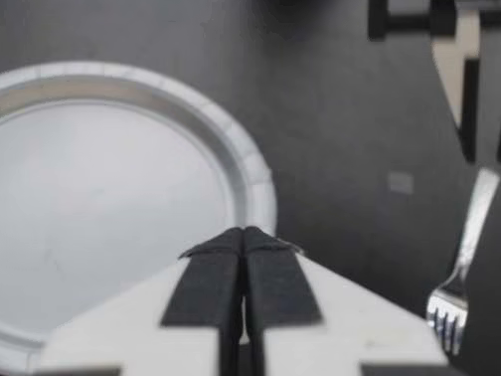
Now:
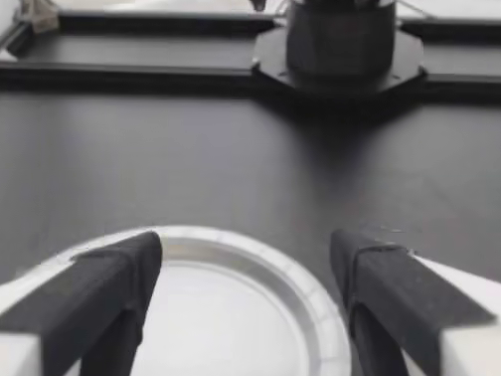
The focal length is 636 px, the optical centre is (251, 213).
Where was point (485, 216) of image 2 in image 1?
[427, 96]
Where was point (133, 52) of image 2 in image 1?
out of view
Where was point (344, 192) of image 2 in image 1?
[294, 49]
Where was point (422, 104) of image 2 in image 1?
out of view
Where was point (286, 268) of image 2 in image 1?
[226, 126]
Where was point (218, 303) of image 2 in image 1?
[152, 153]
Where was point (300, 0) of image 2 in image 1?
out of view
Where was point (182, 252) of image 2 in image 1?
[120, 93]
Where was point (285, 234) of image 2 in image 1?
[228, 87]
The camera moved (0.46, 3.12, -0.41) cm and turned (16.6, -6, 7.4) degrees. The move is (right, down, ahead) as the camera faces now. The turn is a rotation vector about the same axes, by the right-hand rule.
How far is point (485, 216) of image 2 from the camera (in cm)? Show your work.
In image 1: (427, 96)
Lens distortion: small
Corrected for the turn = (427, 96) rotated by (-16.6, 6, -7.4) degrees = (493, 254)
Disparity in y = 254 - 216 = 38 px
Pixels from centre = 254 - 213 = 41 px
Depth = (focal length * move down - pixels from centre * move ahead) / disparity = (636 * 3.12 - 41 * (-0.41)) / 38 = (1984.32 - (-16.81)) / 38 = 2001.13 / 38 = 52.7 cm
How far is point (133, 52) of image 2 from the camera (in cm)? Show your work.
In image 1: out of view, so can't triangulate
Estimated depth ~ 81.0 cm
